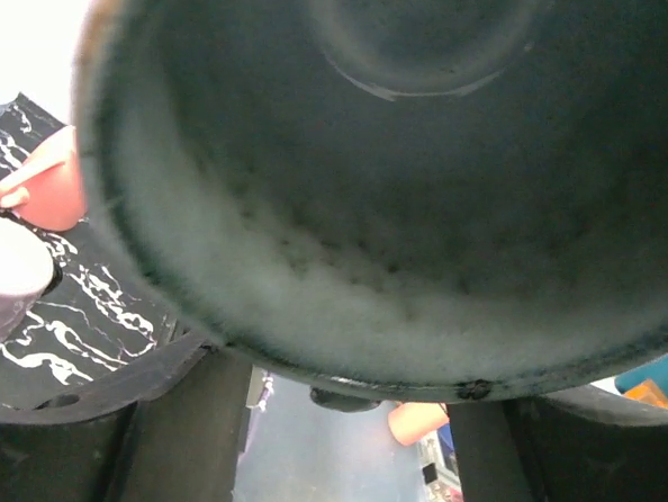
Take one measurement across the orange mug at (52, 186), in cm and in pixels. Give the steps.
Physical size ≈ 8.6 cm
Opposite edges: (27, 158), (81, 218)
Size in the image = sqrt((81 - 27)^2 + (218 - 158)^2) = 81 px
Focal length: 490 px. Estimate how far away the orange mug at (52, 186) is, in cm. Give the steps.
Distance from the camera = focal length * physical size / size in the image = 490 * 8.6 / 81 = 52.0 cm
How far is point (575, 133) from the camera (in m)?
0.10
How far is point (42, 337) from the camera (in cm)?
46.8
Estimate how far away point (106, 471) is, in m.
0.06
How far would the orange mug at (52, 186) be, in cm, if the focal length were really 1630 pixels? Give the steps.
Distance from the camera = focal length * physical size / size in the image = 1630 * 8.6 / 81 = 173.1 cm
